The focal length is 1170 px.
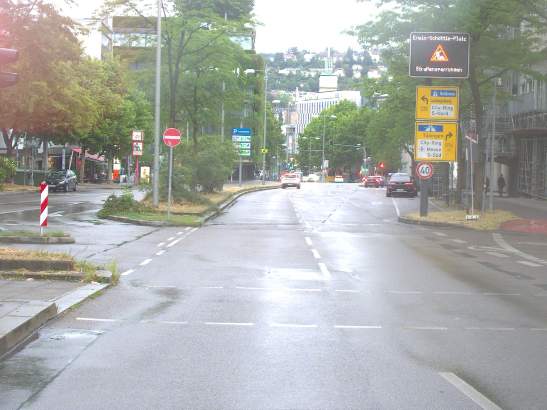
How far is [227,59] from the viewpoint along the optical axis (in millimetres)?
51572

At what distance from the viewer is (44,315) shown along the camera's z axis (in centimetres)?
1164

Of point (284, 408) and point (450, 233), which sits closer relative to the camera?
point (284, 408)

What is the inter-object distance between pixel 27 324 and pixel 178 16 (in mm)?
35821

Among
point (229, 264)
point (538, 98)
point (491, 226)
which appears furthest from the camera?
point (538, 98)

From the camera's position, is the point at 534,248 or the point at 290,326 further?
the point at 534,248

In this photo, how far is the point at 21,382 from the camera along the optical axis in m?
9.00

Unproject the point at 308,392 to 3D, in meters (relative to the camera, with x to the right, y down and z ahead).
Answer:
(0.26, 1.38, 8.66)

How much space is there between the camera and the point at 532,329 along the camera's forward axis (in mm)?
12805

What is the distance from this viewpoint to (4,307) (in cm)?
1216

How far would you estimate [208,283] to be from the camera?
17446 millimetres

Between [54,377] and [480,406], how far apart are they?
10.8 feet

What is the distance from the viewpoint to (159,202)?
1895 inches

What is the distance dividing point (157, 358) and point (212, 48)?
129 feet

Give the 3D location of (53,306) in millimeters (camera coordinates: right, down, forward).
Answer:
(-2335, 1072, 12481)

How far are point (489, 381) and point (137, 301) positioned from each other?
6413 mm

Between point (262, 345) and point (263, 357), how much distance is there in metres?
0.73

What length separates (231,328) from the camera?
12387mm

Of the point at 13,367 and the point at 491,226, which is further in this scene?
the point at 491,226

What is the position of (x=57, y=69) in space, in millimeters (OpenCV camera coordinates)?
(-13304, -8309, 72286)

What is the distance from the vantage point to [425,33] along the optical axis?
4107 cm

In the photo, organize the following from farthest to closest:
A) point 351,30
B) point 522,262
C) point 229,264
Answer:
point 351,30 → point 522,262 → point 229,264

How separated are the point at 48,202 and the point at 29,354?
17.2 metres
